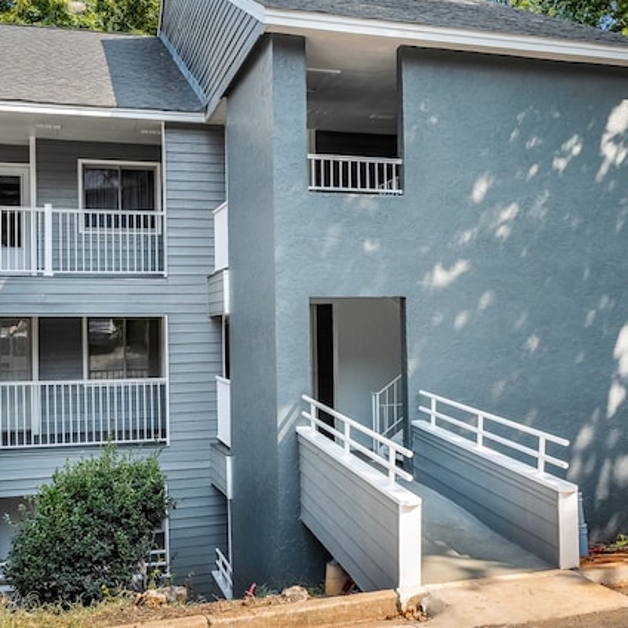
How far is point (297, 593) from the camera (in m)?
6.070
